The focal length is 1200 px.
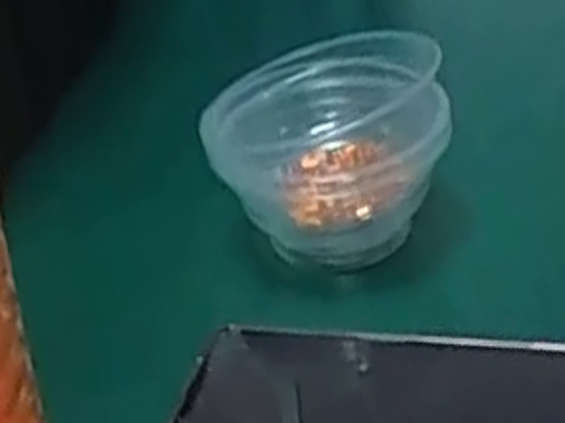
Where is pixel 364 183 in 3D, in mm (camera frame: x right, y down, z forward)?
(37, -12, 545)

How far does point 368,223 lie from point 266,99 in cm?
9.6

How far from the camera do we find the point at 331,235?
0.57m

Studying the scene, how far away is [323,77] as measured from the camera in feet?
2.03

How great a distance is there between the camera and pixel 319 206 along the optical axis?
560mm

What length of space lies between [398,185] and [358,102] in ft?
0.27

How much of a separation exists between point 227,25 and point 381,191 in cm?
47.8

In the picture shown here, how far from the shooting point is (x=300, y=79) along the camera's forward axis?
2.035ft

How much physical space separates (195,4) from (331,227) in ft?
1.38

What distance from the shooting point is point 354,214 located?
1.836 ft

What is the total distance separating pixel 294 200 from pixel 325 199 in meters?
0.02

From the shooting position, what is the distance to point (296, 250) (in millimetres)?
578

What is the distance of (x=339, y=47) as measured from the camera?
61.1 centimetres

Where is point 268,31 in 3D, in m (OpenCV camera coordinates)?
(-0.012, -0.156, 1.064)

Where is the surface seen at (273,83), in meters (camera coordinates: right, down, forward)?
(-0.004, -0.064, 0.617)

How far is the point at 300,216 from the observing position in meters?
0.57

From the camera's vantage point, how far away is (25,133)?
3.261 ft
